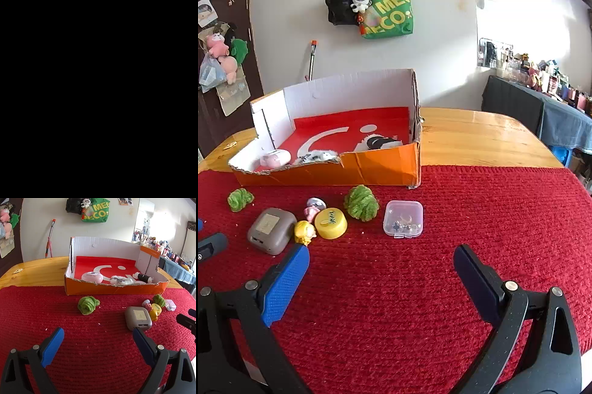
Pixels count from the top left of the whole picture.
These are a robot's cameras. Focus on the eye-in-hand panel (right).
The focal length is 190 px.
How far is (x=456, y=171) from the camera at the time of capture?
0.232m

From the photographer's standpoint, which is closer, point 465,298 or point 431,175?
point 465,298

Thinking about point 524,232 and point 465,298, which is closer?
point 465,298

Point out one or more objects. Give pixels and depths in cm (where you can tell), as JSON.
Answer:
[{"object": "yellow round tin", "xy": [330, 223], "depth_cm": 16.1}, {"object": "grey case", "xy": [271, 229], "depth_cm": 14.8}, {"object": "orange cardboard box", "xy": [351, 176], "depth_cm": 19.7}, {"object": "clear plastic box", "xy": [405, 222]}]

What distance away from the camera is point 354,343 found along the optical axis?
9.7 centimetres

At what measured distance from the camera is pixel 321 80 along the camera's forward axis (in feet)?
1.005

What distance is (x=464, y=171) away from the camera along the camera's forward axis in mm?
229

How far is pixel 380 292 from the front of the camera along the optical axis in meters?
0.126

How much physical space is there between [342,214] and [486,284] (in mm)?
136

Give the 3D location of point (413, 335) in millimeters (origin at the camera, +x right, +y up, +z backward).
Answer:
(15, -94, -101)

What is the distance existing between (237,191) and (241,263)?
107mm

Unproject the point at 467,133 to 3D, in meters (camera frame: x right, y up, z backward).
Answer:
(0.140, 0.119, -0.325)

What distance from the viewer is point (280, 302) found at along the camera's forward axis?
0.064 meters

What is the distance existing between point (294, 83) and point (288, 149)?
1.335m

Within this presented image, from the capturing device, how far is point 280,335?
93mm

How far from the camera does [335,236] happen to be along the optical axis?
16.2 cm

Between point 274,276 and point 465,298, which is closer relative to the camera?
point 274,276

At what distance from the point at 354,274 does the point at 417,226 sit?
0.066 m
